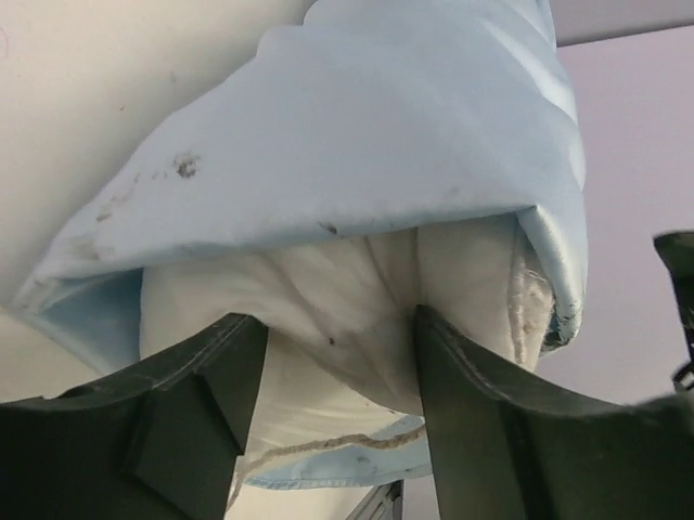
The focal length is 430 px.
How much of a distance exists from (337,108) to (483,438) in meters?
0.11

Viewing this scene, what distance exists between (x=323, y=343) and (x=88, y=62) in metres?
0.21

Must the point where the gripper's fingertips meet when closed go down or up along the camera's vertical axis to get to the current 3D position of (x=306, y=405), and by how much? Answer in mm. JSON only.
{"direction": "down", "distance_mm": 35}

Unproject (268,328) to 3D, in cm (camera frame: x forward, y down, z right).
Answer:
(14.7, 2.2, -2.9)

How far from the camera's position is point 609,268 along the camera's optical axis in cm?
66.7

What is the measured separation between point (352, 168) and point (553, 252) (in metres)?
0.06

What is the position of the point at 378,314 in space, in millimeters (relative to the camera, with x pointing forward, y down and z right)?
(137, 16, 9)

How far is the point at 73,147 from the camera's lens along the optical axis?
0.22 metres

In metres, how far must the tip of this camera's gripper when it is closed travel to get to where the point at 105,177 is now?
0.18

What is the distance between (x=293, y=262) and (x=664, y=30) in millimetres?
817

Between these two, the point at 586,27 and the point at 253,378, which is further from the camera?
the point at 586,27

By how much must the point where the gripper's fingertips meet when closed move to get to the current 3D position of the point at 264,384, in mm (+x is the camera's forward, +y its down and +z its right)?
(2, 27, -27)

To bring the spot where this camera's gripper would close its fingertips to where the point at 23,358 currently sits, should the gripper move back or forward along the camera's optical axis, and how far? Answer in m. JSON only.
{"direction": "forward", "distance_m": 0.054}

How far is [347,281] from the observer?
133mm

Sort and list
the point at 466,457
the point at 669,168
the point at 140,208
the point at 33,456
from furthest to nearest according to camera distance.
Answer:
1. the point at 669,168
2. the point at 140,208
3. the point at 466,457
4. the point at 33,456

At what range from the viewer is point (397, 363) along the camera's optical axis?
139 millimetres

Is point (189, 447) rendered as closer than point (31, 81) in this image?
Yes

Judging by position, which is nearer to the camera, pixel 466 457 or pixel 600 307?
pixel 466 457

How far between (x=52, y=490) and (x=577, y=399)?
2.97 inches

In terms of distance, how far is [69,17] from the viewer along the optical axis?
220 mm

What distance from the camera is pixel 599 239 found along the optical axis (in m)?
0.68

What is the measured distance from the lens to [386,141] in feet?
0.42

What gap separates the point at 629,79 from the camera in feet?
2.21

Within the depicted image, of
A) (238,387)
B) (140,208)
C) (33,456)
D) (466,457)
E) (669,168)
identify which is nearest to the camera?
(33,456)

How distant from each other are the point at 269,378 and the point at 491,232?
9.0cm

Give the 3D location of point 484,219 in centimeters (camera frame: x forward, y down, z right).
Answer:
(12.5, -1.3, 3.9)

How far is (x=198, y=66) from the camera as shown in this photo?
12.10 inches
